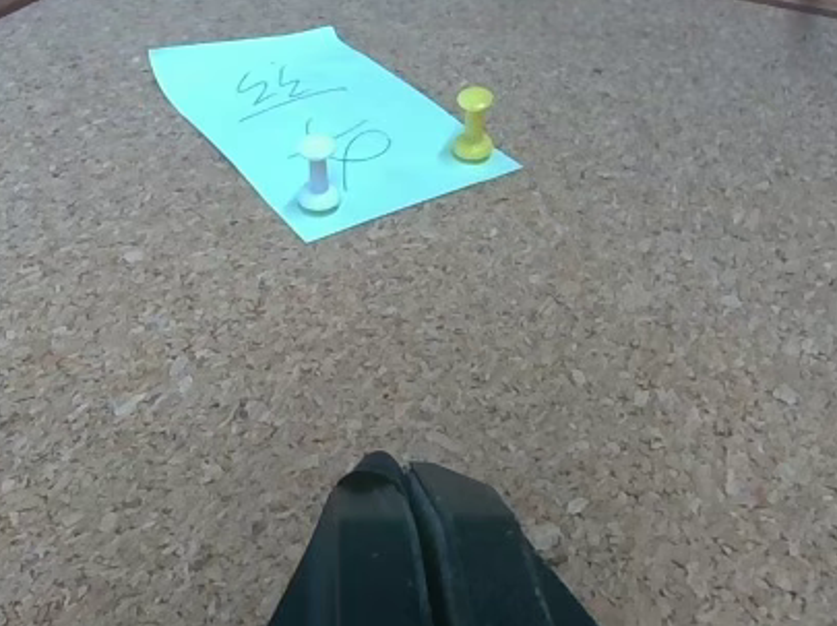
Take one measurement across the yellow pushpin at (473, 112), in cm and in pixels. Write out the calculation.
Physical size ≈ 1.5 cm
Opposite edges: (473, 85), (473, 162)
Size in the image = 162 - 85 = 77 px
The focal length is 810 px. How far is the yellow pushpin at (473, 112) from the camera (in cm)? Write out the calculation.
Depth = focal length · physical size / size in the image = 810 · 1.5 / 77 = 15.8 cm
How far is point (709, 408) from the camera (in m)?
0.118
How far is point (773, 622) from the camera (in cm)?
9.6
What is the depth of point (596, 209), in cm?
15.1
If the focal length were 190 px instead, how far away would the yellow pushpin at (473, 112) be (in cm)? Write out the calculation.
Depth = focal length · physical size / size in the image = 190 · 1.5 / 77 = 3.7 cm
